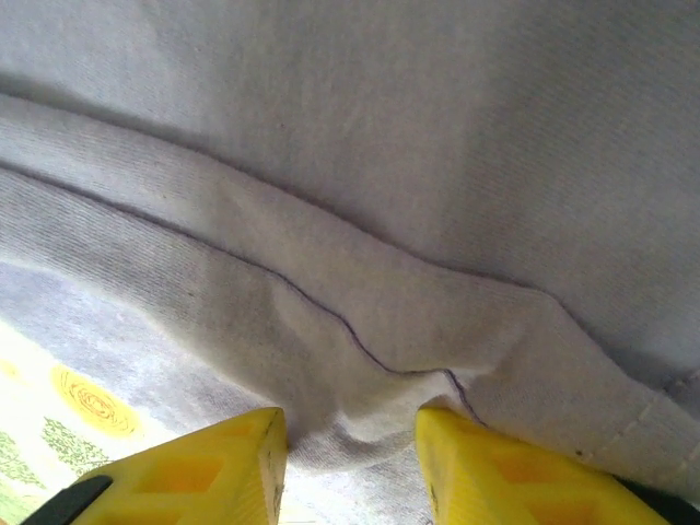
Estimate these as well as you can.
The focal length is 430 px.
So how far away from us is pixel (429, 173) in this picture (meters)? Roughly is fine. 0.06 meters
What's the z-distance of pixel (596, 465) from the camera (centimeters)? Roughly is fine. 6 centimeters
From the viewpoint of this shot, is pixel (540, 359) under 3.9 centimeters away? No
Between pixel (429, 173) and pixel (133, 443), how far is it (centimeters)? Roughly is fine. 15 centimeters
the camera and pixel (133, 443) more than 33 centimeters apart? No
